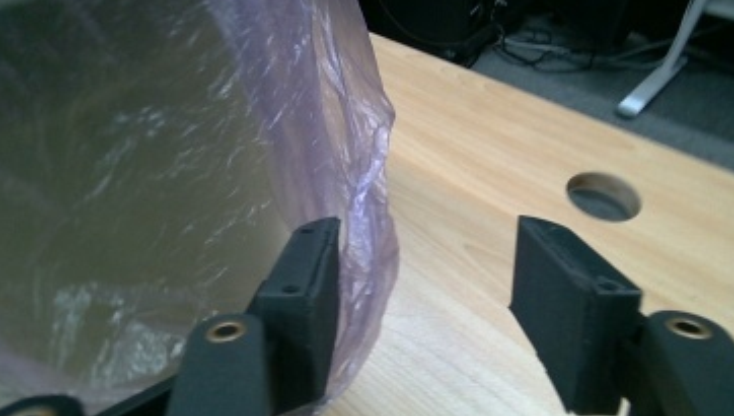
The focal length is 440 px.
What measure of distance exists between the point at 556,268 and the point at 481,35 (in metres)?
1.774

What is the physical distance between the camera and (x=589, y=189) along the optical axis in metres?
0.312

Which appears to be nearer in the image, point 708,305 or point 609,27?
point 708,305

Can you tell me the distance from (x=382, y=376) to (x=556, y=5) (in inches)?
75.92

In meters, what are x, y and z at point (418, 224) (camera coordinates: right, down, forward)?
(0.034, 0.011, 0.286)

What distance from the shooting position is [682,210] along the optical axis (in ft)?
0.937

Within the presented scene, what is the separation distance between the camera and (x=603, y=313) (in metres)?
0.067

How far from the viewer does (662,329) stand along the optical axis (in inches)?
2.46

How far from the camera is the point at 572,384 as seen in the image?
7.2 cm

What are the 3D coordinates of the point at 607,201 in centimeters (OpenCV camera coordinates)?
(16.8, -0.4, 30.0)

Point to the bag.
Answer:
(163, 157)

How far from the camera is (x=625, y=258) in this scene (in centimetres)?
25.9

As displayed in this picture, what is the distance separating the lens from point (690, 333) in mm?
62

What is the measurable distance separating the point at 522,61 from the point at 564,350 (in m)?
1.833

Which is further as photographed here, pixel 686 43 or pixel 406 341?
pixel 686 43

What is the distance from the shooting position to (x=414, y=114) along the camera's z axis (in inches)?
14.65

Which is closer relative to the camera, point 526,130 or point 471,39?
point 526,130

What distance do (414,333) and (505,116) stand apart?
218 mm
